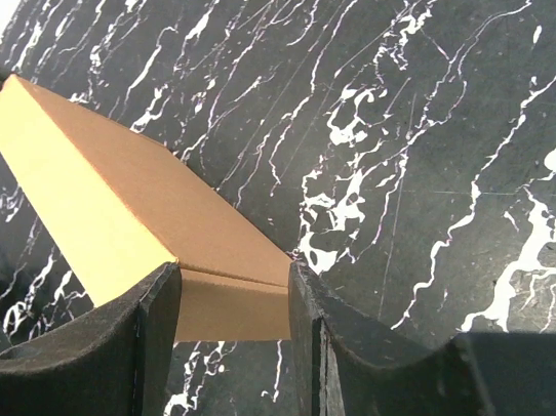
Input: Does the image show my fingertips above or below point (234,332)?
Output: above
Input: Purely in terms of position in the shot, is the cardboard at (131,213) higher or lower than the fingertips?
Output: higher
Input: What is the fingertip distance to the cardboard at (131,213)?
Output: about 2.1 inches
